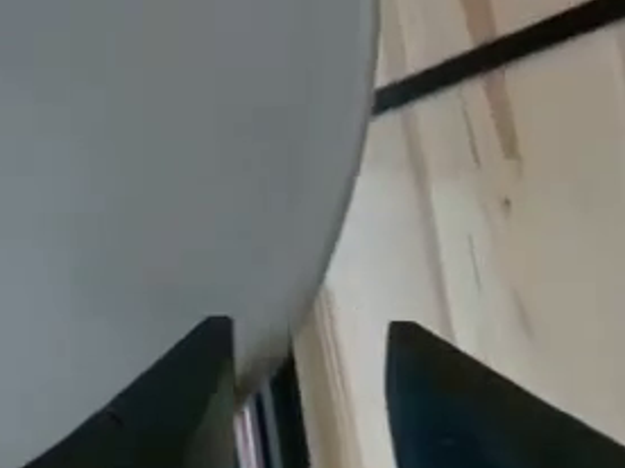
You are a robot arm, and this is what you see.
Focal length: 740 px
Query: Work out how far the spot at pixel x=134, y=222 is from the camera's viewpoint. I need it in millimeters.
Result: About 118 millimeters
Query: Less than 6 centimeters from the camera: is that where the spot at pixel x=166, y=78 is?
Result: Nope
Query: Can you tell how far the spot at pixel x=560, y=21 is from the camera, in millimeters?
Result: About 281 millimeters
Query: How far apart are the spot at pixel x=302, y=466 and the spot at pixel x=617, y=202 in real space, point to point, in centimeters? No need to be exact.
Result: About 20 centimeters
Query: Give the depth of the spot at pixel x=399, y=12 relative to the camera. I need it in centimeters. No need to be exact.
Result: About 33 centimeters
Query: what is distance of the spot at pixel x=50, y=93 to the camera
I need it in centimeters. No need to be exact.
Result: About 12 centimeters
